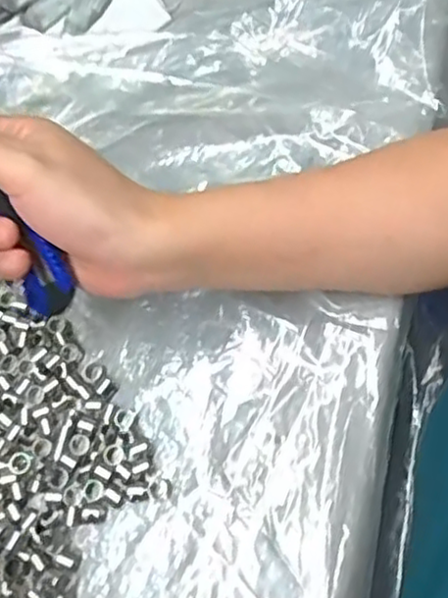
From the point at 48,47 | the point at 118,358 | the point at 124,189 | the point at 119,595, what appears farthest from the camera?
the point at 48,47

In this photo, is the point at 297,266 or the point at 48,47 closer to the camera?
the point at 297,266

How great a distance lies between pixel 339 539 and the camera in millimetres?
341

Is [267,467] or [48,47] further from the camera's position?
[48,47]

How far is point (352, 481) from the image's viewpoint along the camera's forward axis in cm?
35.1

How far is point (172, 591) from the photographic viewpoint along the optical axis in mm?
351

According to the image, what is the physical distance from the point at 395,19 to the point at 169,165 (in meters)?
0.170

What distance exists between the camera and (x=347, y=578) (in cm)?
33.7

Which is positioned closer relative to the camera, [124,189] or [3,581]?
[124,189]

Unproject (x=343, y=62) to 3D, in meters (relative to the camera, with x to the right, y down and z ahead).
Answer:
(0.076, -0.150, 0.413)

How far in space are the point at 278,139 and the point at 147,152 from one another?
0.081 m

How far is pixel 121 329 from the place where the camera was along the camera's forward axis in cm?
39.6

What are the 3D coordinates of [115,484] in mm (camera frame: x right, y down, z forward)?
(-53, 91, 364)

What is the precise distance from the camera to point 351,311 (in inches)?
14.80

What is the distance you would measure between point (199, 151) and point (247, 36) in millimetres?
80

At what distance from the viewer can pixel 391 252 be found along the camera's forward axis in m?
0.339

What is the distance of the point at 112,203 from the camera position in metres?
0.303

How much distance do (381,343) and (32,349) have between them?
7.52 inches

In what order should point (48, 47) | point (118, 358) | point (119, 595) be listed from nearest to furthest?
point (119, 595) < point (118, 358) < point (48, 47)

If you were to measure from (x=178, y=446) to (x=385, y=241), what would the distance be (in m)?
0.151

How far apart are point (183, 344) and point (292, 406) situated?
0.069 meters

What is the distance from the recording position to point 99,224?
0.979ft

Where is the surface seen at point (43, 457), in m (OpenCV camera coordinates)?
(-0.090, 0.078, 0.372)
